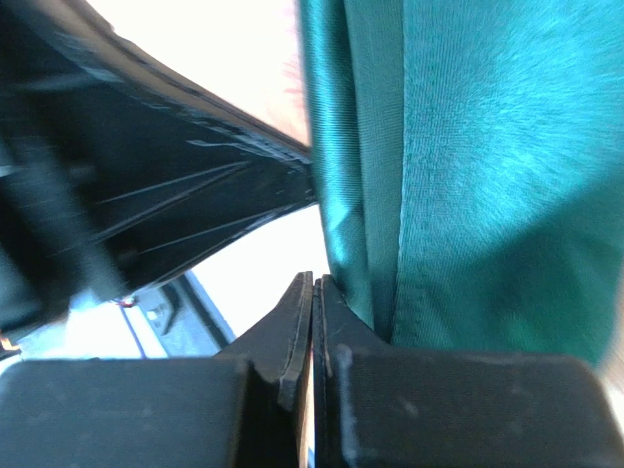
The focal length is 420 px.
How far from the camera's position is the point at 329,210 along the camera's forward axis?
0.458ft

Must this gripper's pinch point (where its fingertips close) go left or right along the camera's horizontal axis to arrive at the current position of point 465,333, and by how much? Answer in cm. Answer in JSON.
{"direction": "right", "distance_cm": 5.1}

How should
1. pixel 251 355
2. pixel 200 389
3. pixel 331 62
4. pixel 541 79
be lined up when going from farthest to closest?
pixel 331 62, pixel 541 79, pixel 251 355, pixel 200 389

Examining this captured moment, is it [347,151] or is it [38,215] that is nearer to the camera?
[38,215]

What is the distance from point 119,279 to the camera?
0.123 m

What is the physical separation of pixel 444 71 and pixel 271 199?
0.066 meters

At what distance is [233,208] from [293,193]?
21 mm

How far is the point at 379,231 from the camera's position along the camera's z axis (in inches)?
5.35

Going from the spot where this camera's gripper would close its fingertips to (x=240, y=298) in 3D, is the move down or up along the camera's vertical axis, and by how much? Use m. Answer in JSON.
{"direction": "down", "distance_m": 0.021}

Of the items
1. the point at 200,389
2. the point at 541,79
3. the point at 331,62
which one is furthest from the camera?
the point at 331,62

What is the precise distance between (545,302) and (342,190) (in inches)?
2.66

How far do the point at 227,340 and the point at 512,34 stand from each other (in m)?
0.251

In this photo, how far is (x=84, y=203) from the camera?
0.112 m

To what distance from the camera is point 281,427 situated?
5.3 cm

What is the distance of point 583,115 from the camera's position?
93 mm

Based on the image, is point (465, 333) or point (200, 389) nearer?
point (200, 389)

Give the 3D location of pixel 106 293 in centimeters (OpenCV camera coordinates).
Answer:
(-5.9, 1.7, 12.1)

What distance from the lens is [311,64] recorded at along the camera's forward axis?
5.03 inches

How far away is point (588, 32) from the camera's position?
8.6cm

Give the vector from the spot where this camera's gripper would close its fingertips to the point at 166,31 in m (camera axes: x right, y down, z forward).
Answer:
(-0.069, -0.114, 0.050)

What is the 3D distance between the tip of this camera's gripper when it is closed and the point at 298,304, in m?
0.042

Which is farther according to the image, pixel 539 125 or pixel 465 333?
pixel 465 333

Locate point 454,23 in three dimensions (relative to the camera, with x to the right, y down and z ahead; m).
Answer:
(0.036, -0.053, 0.105)

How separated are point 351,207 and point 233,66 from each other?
0.274 feet

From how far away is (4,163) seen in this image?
0.284ft

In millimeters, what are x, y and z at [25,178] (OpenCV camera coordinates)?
(-65, -13, 94)

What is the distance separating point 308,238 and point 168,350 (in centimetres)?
26.2
